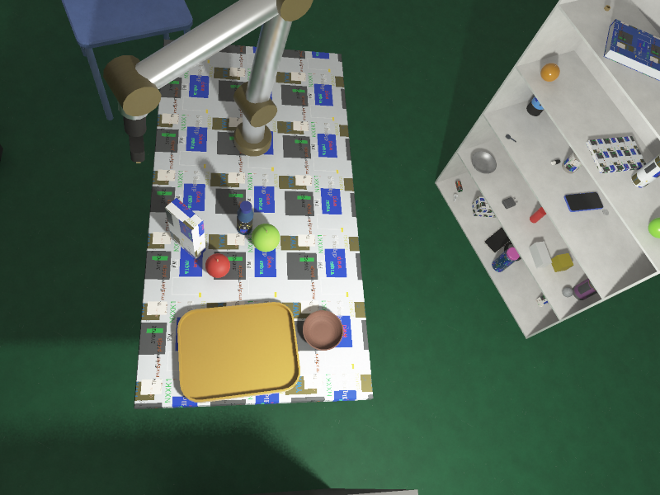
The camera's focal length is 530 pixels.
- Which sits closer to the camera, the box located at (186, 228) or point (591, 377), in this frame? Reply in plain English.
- It's the box located at (186, 228).
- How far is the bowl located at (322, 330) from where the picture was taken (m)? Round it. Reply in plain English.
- Depth: 1.4 meters.
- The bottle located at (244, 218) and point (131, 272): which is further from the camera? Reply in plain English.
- That would be point (131, 272).
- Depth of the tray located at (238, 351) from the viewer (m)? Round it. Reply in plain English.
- Roughly 1.3 meters from the viewpoint.
